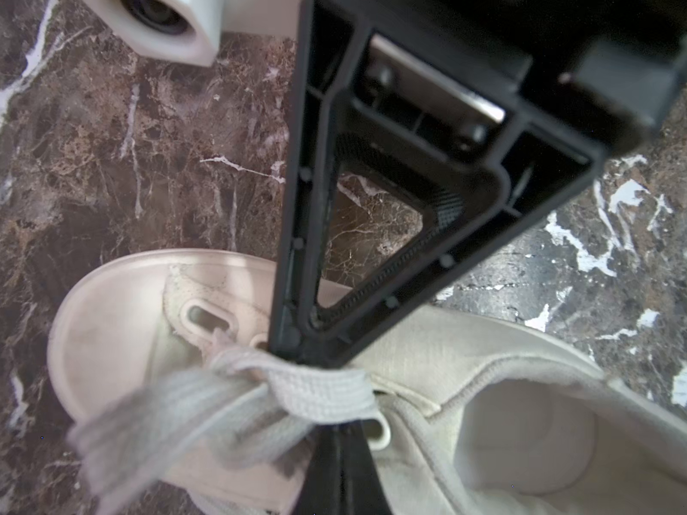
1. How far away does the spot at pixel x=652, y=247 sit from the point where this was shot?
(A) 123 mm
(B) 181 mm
B
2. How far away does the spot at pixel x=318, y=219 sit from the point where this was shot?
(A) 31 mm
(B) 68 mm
B
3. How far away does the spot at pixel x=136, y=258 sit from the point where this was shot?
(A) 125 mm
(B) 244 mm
A
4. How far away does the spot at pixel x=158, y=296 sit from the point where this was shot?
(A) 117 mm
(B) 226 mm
A
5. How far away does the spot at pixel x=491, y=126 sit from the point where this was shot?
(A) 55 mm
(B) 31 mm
A
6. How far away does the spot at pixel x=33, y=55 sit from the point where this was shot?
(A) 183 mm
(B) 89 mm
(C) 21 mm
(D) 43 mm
A
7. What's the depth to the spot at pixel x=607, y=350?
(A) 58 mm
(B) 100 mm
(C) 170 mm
C
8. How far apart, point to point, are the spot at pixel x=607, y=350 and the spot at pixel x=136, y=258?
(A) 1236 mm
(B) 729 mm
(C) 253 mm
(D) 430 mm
C
